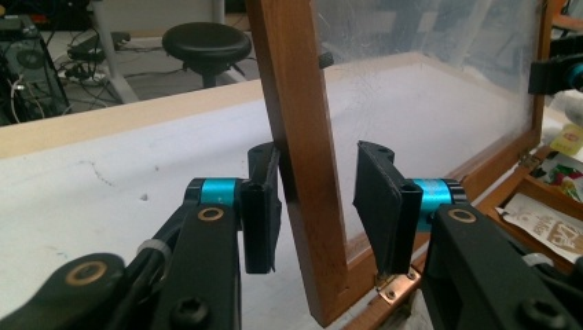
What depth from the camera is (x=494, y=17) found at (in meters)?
0.204

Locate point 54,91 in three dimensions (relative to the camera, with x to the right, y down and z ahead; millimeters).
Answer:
(-1029, -319, 1283)

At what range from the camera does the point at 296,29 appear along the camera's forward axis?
9.3cm

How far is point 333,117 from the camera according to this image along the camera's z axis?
0.114 meters

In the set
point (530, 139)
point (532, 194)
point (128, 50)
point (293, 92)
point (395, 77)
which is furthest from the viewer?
point (128, 50)

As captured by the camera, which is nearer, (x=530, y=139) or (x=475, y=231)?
(x=475, y=231)

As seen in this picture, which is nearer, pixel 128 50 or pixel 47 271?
pixel 47 271

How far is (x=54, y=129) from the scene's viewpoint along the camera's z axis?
0.940 feet

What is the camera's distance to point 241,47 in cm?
105.6

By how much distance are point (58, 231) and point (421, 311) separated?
217mm

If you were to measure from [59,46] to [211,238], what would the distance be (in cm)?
246.0

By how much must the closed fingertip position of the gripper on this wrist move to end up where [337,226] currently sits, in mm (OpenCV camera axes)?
(8, 16, 0)

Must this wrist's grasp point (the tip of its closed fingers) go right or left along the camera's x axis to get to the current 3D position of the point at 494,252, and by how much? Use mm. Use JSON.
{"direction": "right", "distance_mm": 32}

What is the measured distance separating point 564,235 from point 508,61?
0.427 feet

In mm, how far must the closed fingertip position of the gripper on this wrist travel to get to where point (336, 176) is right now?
8

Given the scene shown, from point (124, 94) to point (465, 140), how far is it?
5.164 feet

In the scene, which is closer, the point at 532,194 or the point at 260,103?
the point at 532,194

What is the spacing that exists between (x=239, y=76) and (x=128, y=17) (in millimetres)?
614

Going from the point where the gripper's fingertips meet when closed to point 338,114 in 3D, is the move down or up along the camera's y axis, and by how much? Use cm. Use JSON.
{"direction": "up", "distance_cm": 2.7}

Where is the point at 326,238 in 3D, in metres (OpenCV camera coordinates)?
(0.013, 0.027, 0.108)

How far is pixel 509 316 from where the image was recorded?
4.7cm

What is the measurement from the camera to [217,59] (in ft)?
3.343

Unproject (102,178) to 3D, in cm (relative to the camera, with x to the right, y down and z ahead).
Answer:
(-14.7, 1.0, 23.1)

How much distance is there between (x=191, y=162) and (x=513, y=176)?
0.249m

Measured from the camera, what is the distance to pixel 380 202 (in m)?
0.089

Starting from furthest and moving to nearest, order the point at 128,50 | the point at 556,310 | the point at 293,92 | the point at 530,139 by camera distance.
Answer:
the point at 128,50, the point at 530,139, the point at 293,92, the point at 556,310

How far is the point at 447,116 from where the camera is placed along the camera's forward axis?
192 mm
